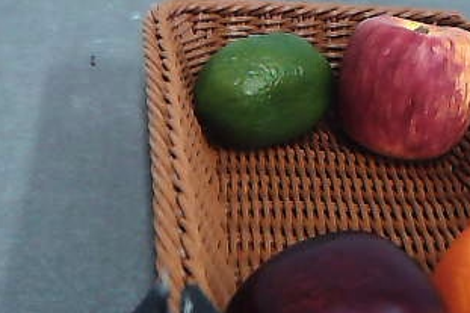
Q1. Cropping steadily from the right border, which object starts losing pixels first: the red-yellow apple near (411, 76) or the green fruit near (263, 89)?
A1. the red-yellow apple

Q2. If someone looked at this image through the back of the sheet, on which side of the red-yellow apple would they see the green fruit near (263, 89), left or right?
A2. right

